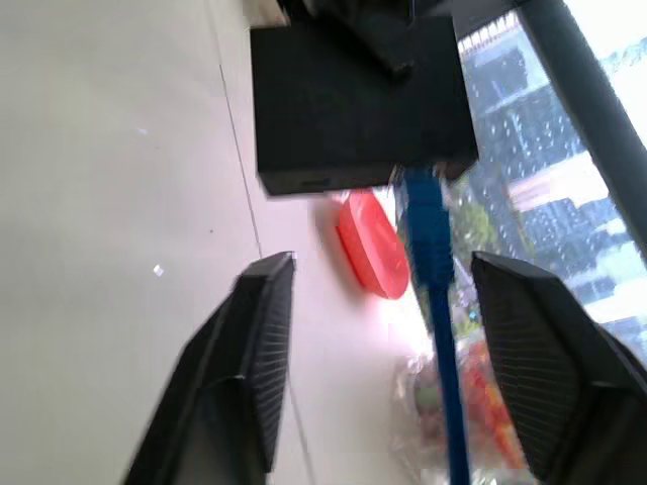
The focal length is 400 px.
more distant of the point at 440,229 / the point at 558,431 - The point at 440,229.
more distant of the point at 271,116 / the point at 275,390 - The point at 271,116.
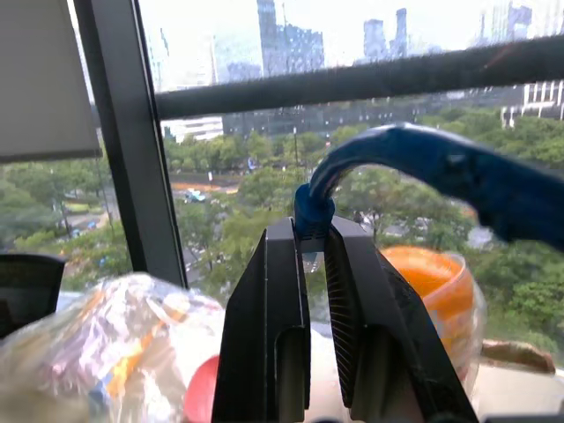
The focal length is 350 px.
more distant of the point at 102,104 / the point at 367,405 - The point at 102,104.
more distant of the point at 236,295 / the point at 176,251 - The point at 176,251.
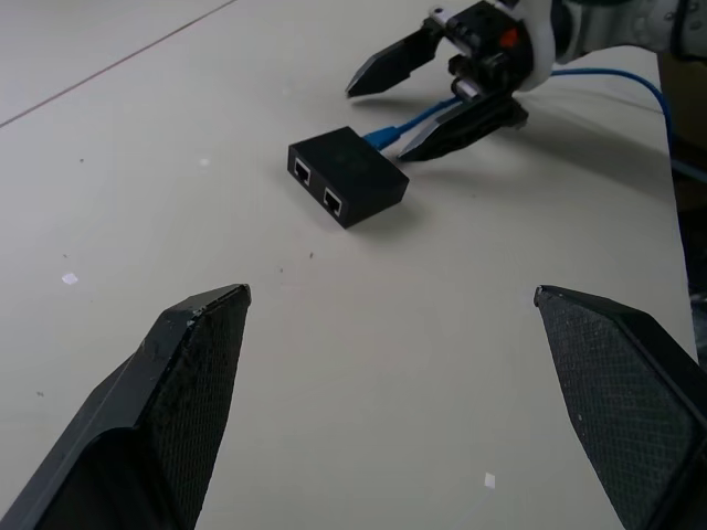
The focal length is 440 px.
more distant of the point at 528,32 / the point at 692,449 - The point at 528,32.
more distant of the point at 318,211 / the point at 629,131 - The point at 629,131.
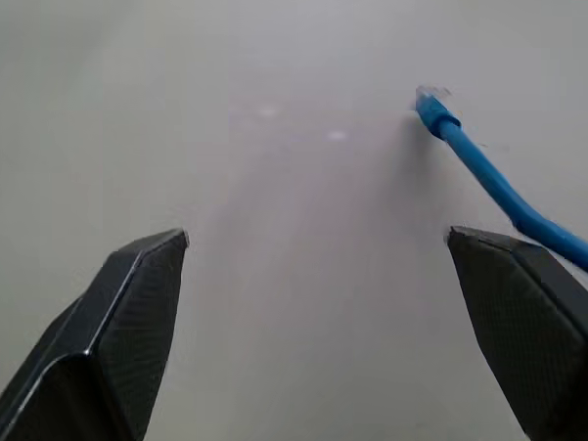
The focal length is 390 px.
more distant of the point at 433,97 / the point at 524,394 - The point at 433,97.
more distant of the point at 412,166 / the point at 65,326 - The point at 412,166.
